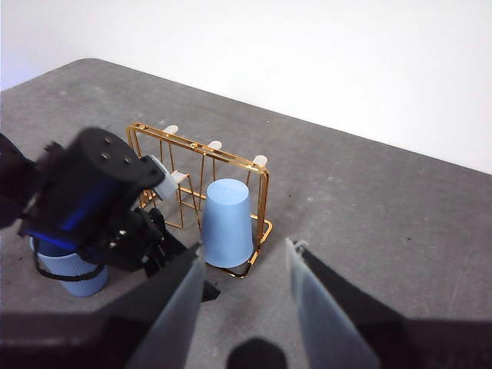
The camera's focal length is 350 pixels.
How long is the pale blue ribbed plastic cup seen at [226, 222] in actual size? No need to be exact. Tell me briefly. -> around 127 millimetres
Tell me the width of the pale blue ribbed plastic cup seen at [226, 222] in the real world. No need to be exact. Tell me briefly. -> That'd be about 66 millimetres.
